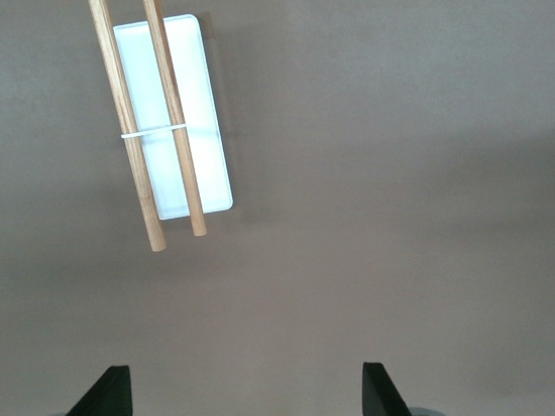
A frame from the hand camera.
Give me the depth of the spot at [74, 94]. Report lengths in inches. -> About 19.1 inches
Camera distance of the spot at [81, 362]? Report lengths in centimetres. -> About 57.2 centimetres
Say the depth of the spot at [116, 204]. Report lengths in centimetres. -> About 51.9 centimetres
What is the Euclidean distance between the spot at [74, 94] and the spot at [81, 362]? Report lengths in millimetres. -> About 386 millimetres
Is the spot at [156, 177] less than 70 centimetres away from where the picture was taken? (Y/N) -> Y
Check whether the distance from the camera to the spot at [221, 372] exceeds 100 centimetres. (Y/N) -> N
